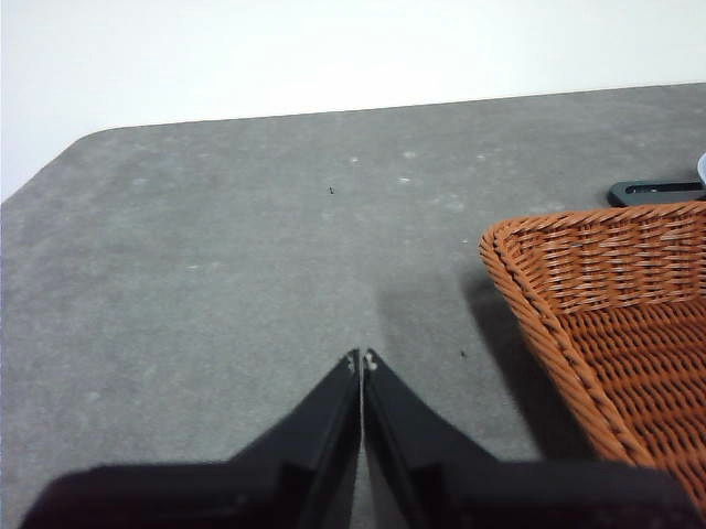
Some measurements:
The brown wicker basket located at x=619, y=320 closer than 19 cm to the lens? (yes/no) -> no
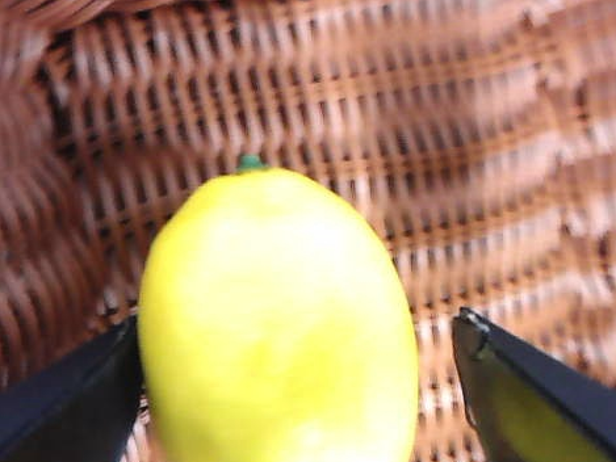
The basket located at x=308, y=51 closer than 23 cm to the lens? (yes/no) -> yes
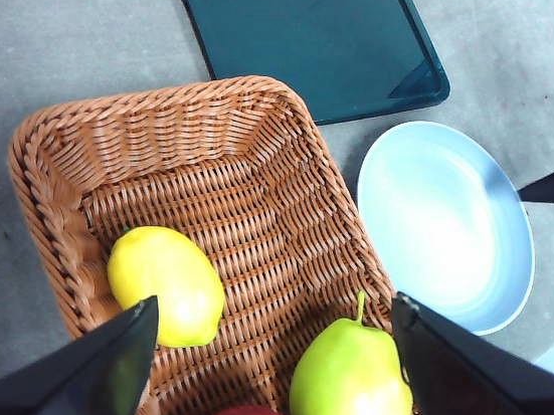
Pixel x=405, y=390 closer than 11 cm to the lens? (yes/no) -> no
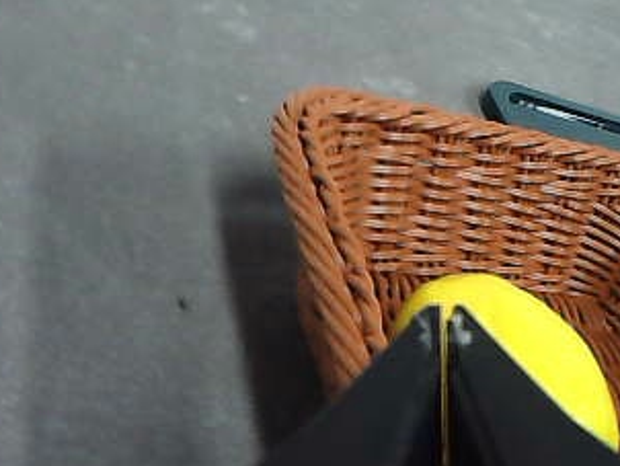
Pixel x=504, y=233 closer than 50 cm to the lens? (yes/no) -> yes
